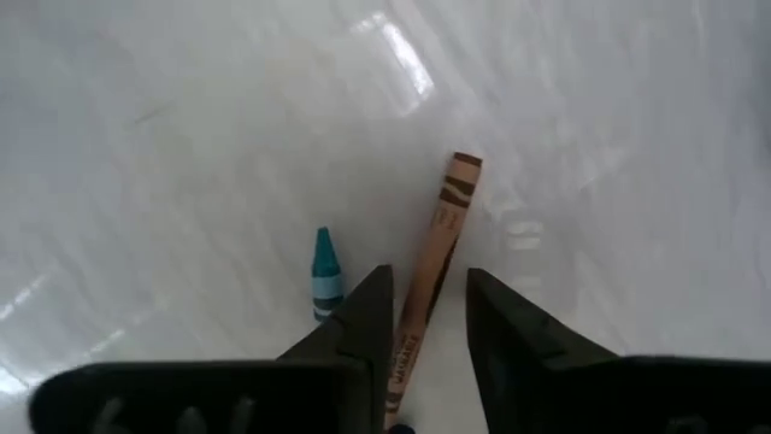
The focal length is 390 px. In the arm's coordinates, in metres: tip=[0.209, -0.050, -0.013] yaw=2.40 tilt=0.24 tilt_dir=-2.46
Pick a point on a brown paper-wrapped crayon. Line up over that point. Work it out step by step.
Brown paper-wrapped crayon: pixel (437, 256)
Spot straight below the gripper: (429, 285)
Error right in the picture ≈ 0.000 m
Error up in the picture ≈ 0.012 m
Picture right, in the arm's axes = (cos(yaw), sin(yaw)) = (cos(2.40), sin(2.40)) = (-0.737, 0.675)
Picture up, in the arm's axes = (-sin(yaw), cos(yaw)) = (-0.675, -0.737)
Move = error right × picture right + error up × picture up = 0.000 × (-0.737, 0.675) + 0.012 × (-0.675, -0.737) = (-0.008, -0.009) m
New position = tip + move = (0.209, -0.050) + (-0.008, -0.009) = (0.201, -0.059) m
Length of the move = √((-0.008)² + (-0.009)²) = 0.012 m
Already lined up (within 0.02 m)? 0.012 < 0.02, so yes
